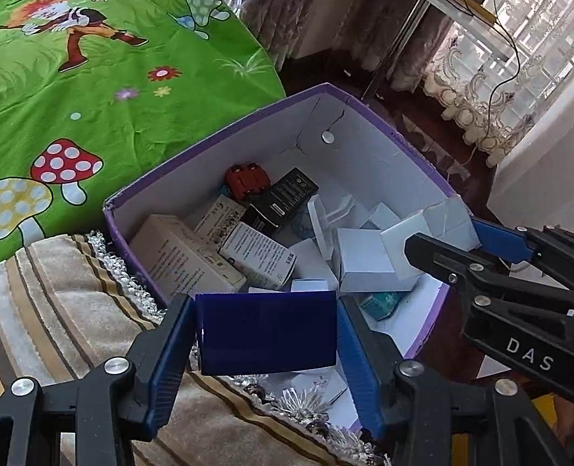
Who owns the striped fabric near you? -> Can't tell from the photo
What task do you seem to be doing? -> Moving small items into or out of a bin
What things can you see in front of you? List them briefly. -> Purple-rimmed bin, small boxes, striped fabric, green mushroom-print fabric, black gripper
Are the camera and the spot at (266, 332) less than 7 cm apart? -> no
